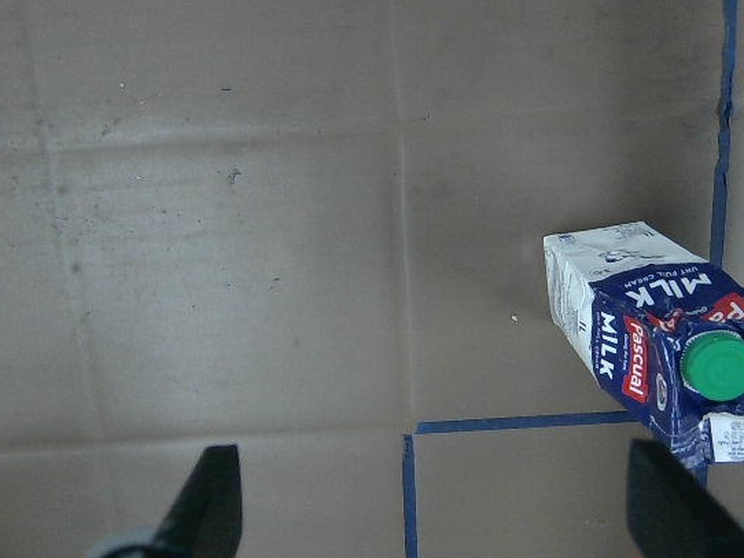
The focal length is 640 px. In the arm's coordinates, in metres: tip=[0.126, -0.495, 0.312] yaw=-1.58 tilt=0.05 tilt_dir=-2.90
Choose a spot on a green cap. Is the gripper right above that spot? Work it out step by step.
Green cap: pixel (719, 369)
Going straight down, the gripper lands at: (397, 245)
Error right in the image ≈ 0.141 m
Error up in the image ≈ -0.029 m
Image right, in the arm's axes = (cos(yaw), sin(yaw)) = (cos(-1.58), sin(-1.58)) = (-0.009, -1.000)
Image up, in the arm's axes = (-sin(yaw), cos(yaw)) = (1.000, -0.009)
Move = error right × image right + error up × image up = 0.141 × (-0.009, -1.000) + (-0.029) × (1.000, -0.009) = (-0.030, -0.141) m
Goal = tip + move = (0.126, -0.495) + (-0.030, -0.141) = (0.096, -0.636) m
Distance to move = √((-0.030)² + (-0.141)²) = 0.144 m
Lined up (within 0.02 m)? 0.144 ≥ 0.02, so no
